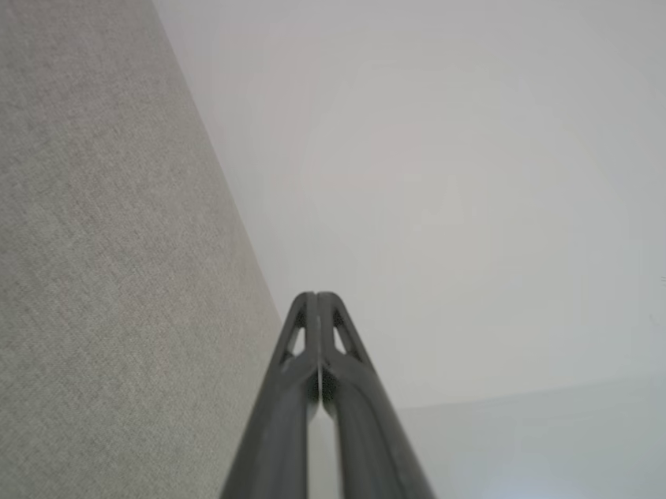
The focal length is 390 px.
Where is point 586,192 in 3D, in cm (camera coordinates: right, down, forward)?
(35.4, -8.0, 54.9)

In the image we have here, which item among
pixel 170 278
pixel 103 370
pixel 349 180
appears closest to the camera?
pixel 103 370

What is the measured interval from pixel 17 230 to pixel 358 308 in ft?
1.936

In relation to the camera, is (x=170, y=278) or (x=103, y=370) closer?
(x=103, y=370)

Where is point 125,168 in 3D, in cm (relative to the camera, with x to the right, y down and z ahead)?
(-12.8, -5.1, 23.5)

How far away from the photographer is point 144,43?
11.61 inches

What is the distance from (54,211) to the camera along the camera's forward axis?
177mm

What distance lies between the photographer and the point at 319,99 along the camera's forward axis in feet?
1.715

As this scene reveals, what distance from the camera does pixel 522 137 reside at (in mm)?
519

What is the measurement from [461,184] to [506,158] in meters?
0.068

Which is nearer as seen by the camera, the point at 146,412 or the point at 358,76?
the point at 146,412

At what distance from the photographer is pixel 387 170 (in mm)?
571

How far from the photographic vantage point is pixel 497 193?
1.849ft

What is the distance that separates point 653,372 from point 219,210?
0.814 meters

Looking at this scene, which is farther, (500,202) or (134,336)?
(500,202)

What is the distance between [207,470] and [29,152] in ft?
0.712

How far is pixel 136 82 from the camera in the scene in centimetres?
27.0

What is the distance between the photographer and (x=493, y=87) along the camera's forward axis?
0.490 metres

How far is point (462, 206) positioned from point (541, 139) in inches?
5.22

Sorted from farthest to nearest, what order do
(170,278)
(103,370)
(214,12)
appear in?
(214,12) → (170,278) → (103,370)

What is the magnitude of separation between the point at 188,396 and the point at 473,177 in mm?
465

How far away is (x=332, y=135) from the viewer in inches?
21.64

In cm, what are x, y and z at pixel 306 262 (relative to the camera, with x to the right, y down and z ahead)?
(-4.5, 2.1, 66.8)
